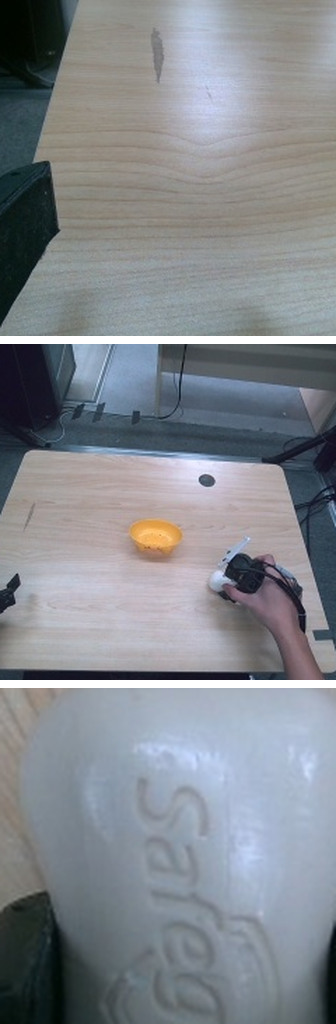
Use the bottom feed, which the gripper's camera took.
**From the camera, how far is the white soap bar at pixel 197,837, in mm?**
70 mm

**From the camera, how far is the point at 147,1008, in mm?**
70 mm

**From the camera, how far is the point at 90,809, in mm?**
71 mm

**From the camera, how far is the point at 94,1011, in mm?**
73 mm

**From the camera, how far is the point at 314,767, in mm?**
75 mm

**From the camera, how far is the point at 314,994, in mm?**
77 mm

